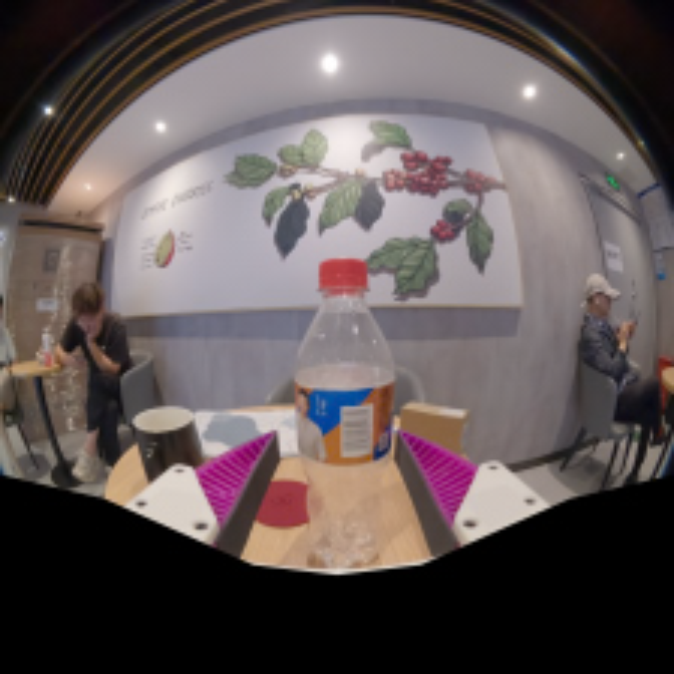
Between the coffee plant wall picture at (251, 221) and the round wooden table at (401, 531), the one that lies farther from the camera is the coffee plant wall picture.
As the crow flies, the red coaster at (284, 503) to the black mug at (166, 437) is sixteen centimetres.
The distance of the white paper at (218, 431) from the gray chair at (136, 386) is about one hundred thirty-nine centimetres.
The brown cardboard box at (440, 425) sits thirty-five centimetres from the camera.
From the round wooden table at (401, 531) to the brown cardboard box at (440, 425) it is eighteen centimetres.
